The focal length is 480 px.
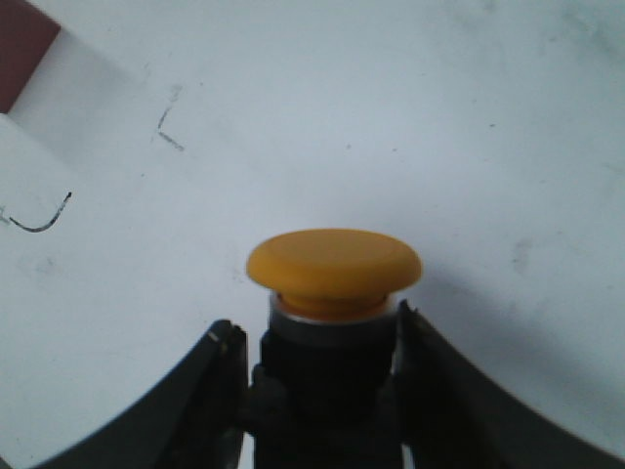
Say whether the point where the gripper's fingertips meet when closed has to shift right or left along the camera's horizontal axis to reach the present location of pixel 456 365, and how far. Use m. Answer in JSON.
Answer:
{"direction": "right", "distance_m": 0.023}

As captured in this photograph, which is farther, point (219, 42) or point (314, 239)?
point (219, 42)

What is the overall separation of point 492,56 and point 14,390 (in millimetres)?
291

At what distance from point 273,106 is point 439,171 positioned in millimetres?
84

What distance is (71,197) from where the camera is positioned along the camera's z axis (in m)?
0.252

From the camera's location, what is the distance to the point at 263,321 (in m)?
0.231

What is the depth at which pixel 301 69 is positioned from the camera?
230mm

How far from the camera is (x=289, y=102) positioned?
230mm

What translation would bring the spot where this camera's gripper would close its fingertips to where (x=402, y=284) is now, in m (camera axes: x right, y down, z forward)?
(0.024, -0.014, 0.021)

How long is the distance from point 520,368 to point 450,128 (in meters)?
0.109

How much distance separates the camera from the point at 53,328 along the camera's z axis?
0.831ft

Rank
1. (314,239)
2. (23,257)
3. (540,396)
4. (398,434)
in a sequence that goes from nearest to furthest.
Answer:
1. (398,434)
2. (314,239)
3. (540,396)
4. (23,257)

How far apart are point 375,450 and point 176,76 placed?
204 millimetres

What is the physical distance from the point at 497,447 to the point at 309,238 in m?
0.064

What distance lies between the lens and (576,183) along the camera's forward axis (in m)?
0.205

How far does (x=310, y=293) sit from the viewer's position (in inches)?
3.79

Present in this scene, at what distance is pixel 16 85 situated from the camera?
0.255 m

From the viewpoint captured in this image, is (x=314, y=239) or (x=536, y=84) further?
(x=536, y=84)

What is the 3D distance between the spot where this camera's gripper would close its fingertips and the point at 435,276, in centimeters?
11.3

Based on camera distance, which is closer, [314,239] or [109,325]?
[314,239]

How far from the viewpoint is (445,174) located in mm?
216

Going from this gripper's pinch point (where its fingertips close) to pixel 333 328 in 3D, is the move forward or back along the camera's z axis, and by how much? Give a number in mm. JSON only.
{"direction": "back", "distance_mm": 19}

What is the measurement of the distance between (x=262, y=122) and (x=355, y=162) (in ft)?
0.163

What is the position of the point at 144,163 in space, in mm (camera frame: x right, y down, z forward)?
(-84, -30, 244)

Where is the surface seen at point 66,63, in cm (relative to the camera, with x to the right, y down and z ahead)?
(-12.7, -8.3, 25.4)

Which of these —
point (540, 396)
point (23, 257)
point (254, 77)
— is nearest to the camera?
point (540, 396)

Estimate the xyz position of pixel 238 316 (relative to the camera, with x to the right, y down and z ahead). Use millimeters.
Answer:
(-34, 45, 233)
